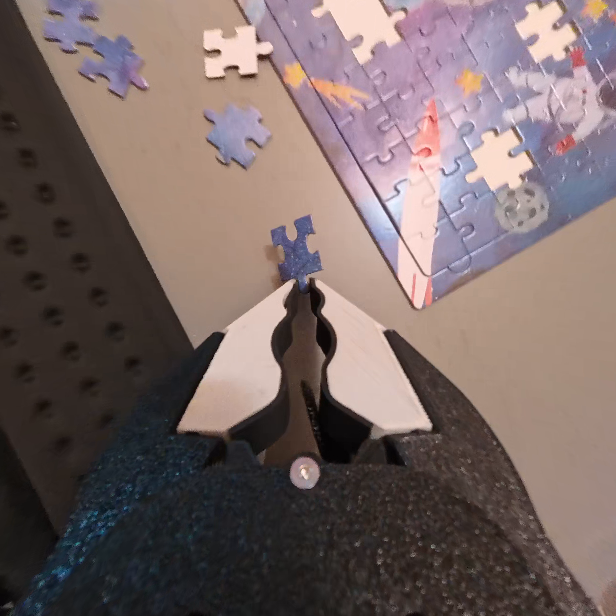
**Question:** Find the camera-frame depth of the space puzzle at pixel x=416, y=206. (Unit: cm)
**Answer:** Roughly 16.1 centimeters

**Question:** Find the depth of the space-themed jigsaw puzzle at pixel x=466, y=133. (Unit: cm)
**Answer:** Roughly 16.1 centimeters

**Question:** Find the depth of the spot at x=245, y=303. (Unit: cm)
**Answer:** Roughly 16.3 centimeters

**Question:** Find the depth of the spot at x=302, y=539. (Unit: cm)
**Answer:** Roughly 4.3 centimeters

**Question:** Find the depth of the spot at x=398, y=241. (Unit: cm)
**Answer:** Roughly 16.2 centimeters

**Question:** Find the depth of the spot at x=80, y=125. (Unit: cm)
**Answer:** Roughly 16.2 centimeters

